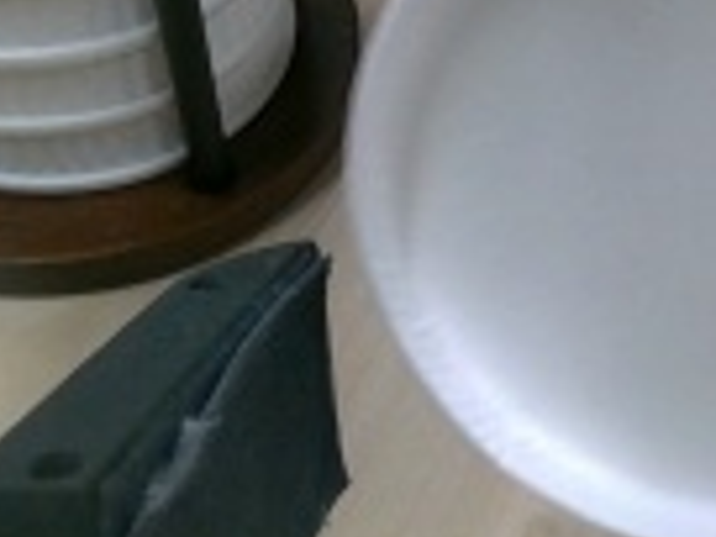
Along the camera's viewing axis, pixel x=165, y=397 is 0.078 m out.
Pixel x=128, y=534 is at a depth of 0.071 m.
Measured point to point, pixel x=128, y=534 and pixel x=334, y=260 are 0.148 m apart.
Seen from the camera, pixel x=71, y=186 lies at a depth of 0.211 m.
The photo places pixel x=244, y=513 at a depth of 0.085 m.
